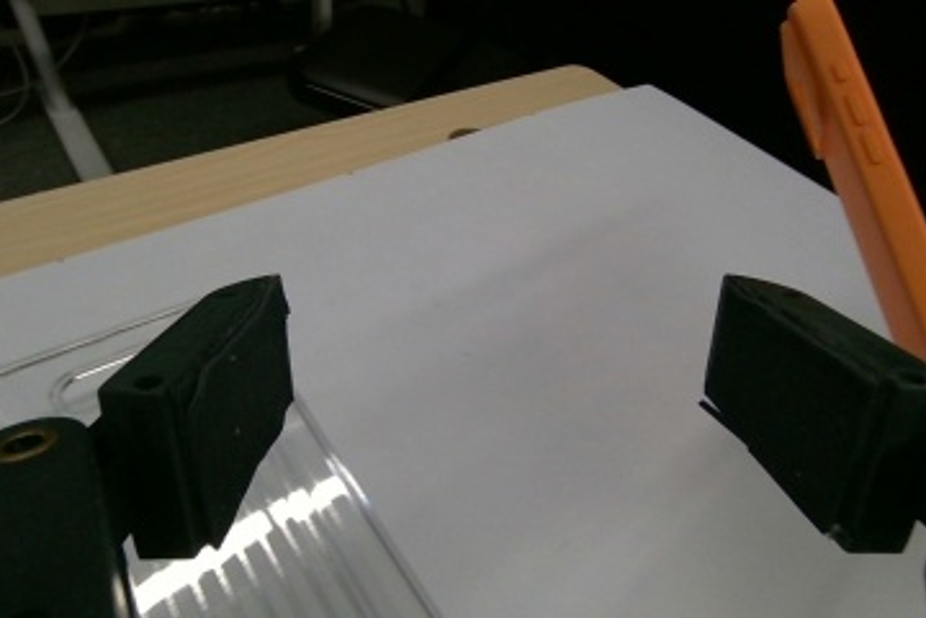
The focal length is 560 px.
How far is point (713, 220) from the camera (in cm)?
47.0
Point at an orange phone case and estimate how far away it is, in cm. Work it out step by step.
Location: (834, 101)
Endpoints: (851, 221), (915, 194)
Size in the image = √((915 − 851)² + (221 − 194)²) = 69 px
True size ≈ 2.4 cm
Distance = focal length × true size / size in the image = 560 × 2.4 / 69 = 19.5 cm
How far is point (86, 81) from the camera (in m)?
1.551
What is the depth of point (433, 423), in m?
0.297
